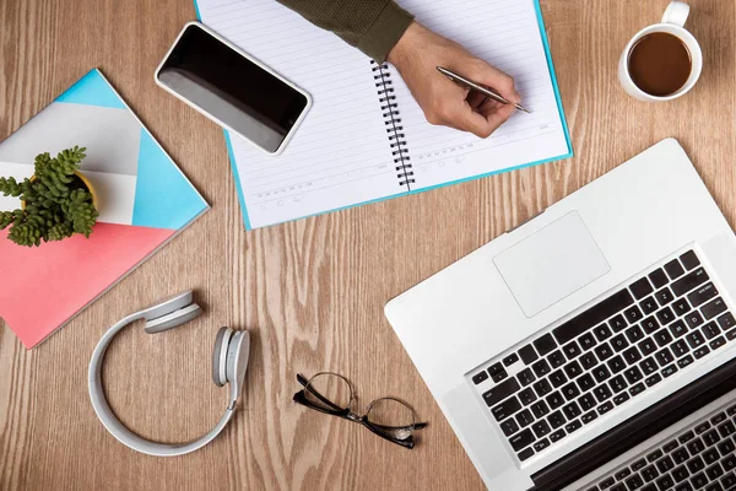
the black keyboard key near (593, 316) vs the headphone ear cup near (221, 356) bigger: The black keyboard key.
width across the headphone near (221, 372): 7.0 inches.
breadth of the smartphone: 3.1 inches.
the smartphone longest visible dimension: 6.3 inches.
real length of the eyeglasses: 5.6 inches.
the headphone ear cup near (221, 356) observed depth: 36.7 inches.
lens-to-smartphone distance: 37.9 inches.
